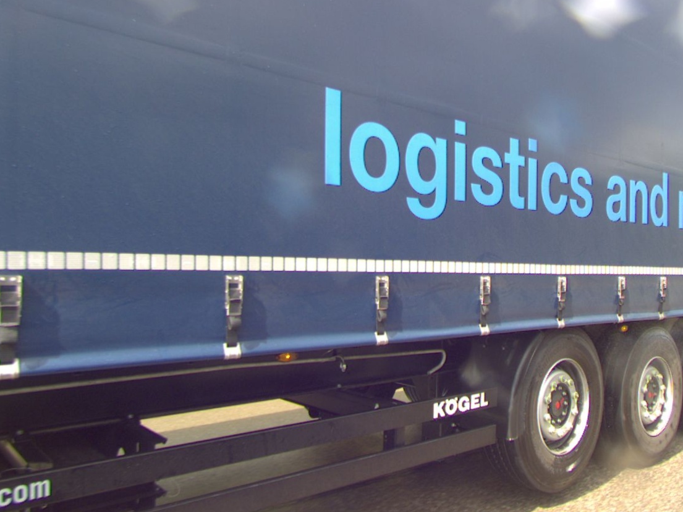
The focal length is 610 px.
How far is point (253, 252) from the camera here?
2.27 m

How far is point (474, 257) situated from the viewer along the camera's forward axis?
119 inches

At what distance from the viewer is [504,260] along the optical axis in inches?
126

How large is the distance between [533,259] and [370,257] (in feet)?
3.81

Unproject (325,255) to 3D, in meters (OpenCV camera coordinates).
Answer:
(-0.06, 0.00, 2.46)

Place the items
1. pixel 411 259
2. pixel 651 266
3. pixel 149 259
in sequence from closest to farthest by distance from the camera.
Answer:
pixel 149 259
pixel 411 259
pixel 651 266

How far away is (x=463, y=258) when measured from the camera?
293cm

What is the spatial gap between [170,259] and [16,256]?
1.47 feet

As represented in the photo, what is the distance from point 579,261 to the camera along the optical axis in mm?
3720

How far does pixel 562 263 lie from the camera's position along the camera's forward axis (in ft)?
11.7

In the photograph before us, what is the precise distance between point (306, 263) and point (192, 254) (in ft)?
1.59

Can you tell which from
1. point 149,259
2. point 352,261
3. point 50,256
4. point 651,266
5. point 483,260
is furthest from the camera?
point 651,266

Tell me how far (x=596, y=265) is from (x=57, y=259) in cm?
319

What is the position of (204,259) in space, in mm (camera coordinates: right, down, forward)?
(-466, 10, 2126)

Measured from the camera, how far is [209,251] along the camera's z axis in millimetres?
2151

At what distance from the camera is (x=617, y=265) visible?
4.05 metres

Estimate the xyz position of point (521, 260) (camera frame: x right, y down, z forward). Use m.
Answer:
(0.97, 0.02, 3.24)

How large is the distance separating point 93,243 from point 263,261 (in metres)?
0.61

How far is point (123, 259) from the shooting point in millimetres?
1941

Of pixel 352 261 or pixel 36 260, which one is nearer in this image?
pixel 36 260

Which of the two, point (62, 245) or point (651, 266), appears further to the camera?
point (651, 266)

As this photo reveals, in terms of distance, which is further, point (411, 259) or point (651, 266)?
point (651, 266)

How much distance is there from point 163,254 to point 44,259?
356 mm
